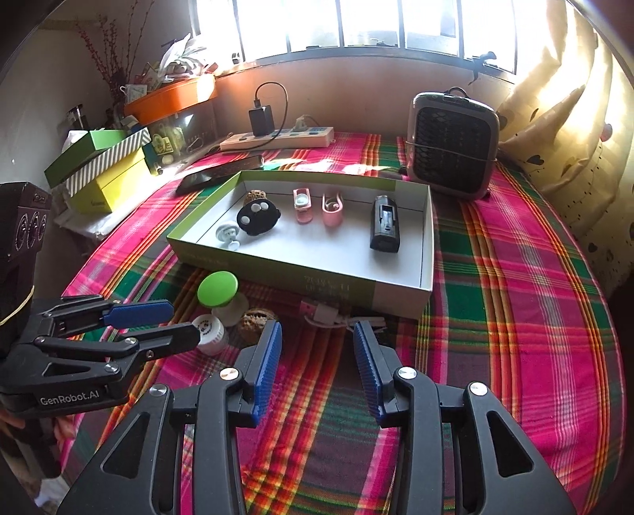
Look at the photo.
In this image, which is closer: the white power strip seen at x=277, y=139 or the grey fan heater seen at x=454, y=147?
The grey fan heater.

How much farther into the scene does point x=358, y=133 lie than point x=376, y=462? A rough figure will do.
Roughly 39 centimeters.

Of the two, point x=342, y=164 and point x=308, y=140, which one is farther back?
Point x=308, y=140.

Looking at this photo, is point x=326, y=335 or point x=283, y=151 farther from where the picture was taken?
Point x=283, y=151.

